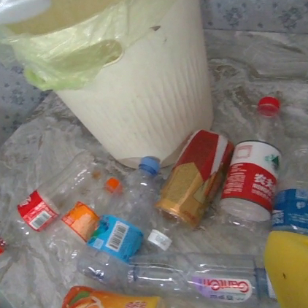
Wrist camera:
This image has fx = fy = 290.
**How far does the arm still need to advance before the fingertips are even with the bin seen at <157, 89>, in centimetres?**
28.0 cm

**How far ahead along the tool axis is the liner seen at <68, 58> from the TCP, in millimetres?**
235 mm

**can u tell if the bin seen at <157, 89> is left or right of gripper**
right

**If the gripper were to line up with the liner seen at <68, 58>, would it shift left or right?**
left

